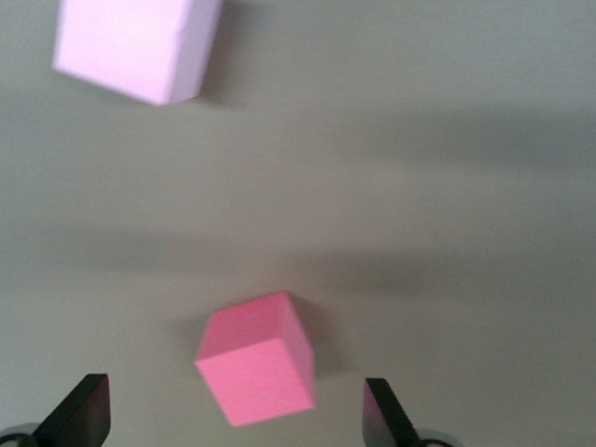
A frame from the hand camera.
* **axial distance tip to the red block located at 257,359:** 0.109 m
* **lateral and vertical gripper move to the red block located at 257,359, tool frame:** right by 0.006 m and down by 0.026 m
